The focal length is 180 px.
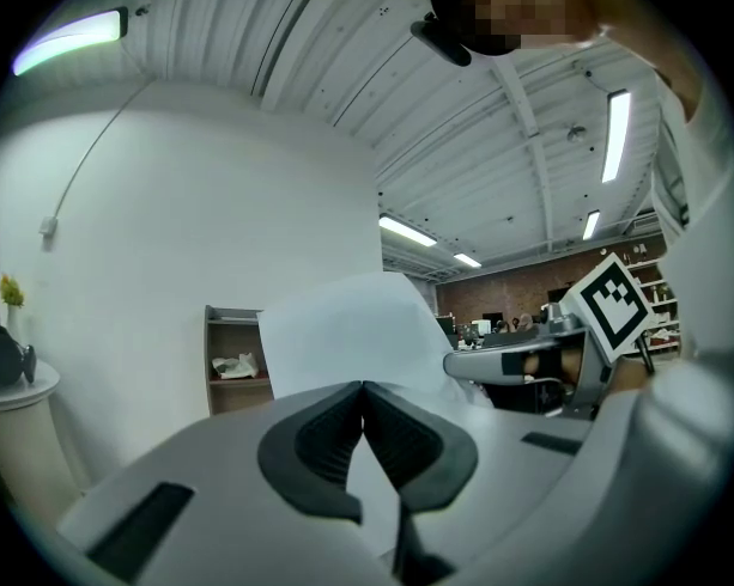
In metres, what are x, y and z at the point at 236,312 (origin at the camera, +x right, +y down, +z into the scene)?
(-0.540, 0.082, 0.647)

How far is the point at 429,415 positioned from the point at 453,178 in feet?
8.27

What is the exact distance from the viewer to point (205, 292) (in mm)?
598

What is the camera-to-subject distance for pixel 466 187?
198.4 centimetres

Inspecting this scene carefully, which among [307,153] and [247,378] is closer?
[247,378]

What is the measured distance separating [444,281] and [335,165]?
474.0cm

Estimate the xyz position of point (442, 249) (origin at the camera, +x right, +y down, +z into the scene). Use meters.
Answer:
(1.562, -0.906, 3.543)

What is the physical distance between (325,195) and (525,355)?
121.4cm

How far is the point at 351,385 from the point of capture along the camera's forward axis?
0.330 ft

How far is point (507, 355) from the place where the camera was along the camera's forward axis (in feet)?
0.40

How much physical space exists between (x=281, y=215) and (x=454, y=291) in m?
5.39

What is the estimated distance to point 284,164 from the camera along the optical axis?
899 millimetres

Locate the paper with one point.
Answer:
(340, 330)

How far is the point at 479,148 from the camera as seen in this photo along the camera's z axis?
1395 mm

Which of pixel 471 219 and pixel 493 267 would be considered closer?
pixel 471 219

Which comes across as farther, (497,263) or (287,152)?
(497,263)

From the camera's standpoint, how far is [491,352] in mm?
134

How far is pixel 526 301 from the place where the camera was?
12.619 feet
